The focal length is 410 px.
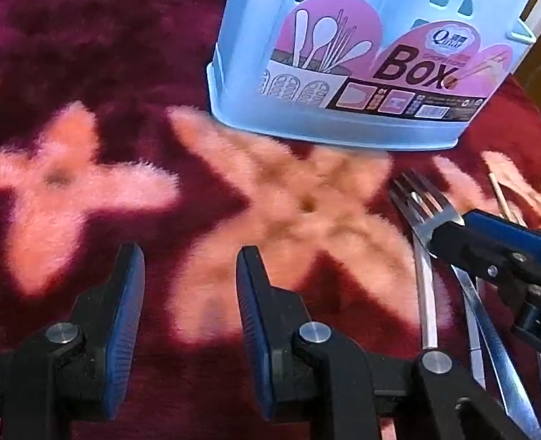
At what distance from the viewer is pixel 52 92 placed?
0.187 meters

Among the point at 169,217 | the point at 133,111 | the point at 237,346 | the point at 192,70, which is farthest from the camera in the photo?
the point at 192,70

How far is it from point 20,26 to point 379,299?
0.899ft

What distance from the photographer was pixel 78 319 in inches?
3.35

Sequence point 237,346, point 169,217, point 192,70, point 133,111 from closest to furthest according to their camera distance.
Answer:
point 237,346
point 169,217
point 133,111
point 192,70

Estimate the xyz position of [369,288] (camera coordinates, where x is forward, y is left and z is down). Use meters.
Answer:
(0.185, -0.047, 0.033)

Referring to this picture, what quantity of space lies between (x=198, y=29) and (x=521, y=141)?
0.312m

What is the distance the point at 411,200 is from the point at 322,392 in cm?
16.6

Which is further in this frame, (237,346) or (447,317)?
(447,317)

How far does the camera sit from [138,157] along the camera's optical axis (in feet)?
0.602

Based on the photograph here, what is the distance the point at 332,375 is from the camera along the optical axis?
0.075 meters

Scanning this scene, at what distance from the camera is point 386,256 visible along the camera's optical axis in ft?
0.650

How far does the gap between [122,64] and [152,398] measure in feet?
0.613

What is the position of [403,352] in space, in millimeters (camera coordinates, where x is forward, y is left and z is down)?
(172, -62, 61)

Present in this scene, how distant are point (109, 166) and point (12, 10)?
0.169m

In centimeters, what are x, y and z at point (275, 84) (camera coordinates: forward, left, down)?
(19.7, -0.4, -6.8)

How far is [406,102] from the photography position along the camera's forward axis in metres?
0.222

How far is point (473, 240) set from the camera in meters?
0.172

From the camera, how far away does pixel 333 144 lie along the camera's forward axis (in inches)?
9.20

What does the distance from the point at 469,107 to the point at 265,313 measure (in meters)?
0.226

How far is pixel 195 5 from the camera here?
0.915 ft

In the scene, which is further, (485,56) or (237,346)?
(485,56)

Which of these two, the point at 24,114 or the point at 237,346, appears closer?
the point at 237,346
